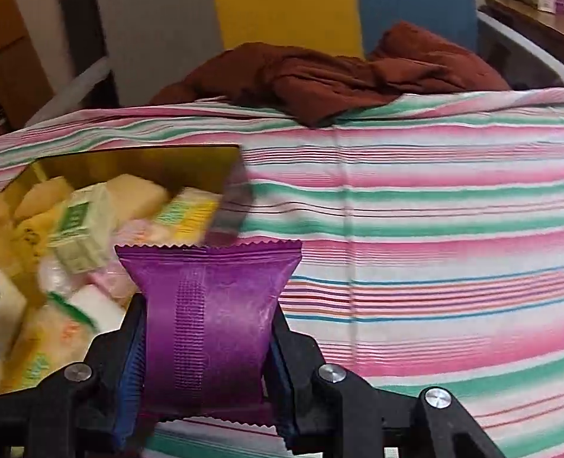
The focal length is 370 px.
How far from the camera would you say the purple snack packet at (209,320) is?
(A) 15 centimetres
(B) 10 centimetres
Answer:
B
Give me the range from the camera to point (161,21).
(A) 86 centimetres
(B) 147 centimetres
(C) 51 centimetres
(D) 251 centimetres
Answer:
A
Estimate the distance that separates point (31,228) and the purple snack packet at (209,320).
(A) 8 centimetres
(B) 24 centimetres
(C) 14 centimetres
(D) 4 centimetres
Answer:
B
Less than 25 centimetres between the lens and point (257,118)?
(A) Yes
(B) No
Answer:
B
Which is nearer to the camera, would you say: point (169,25) or point (439,306)?
(A) point (439,306)
(B) point (169,25)
Answer:
A
depth from camera for point (300,309)
(A) 79 centimetres
(B) 23 centimetres
(C) 13 centimetres
(D) 43 centimetres
Answer:
B
How far from the camera would you say point (461,250) is?
(A) 26 centimetres
(B) 6 centimetres
(C) 3 centimetres
(D) 12 centimetres
Answer:
A
